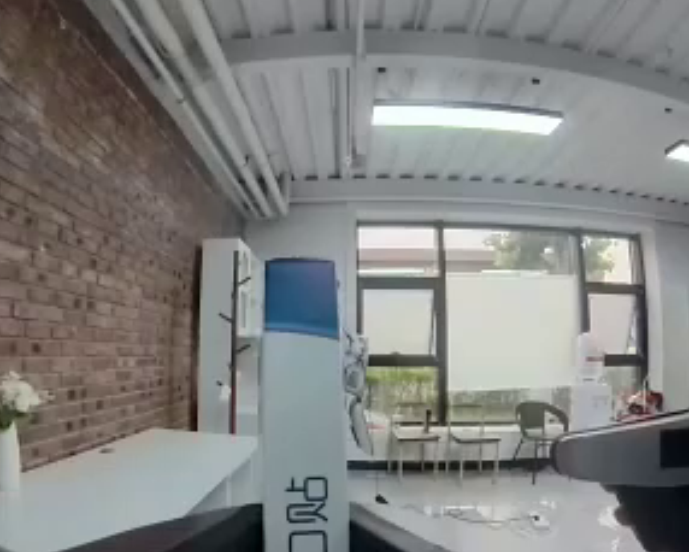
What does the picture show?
A bright room with a white table, a vase of flowers, chairs by large windows, and a tall blue-and-white object in the foreground.
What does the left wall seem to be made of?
It seems to be made of brick.
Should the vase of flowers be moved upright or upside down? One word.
Upright
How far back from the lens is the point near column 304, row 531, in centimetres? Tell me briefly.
8 cm.
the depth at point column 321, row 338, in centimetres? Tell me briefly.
10 cm or so.
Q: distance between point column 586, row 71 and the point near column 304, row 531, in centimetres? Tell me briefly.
About 262 cm, straight-line.
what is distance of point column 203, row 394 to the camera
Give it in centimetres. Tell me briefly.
Roughly 213 cm from the viewpoint.
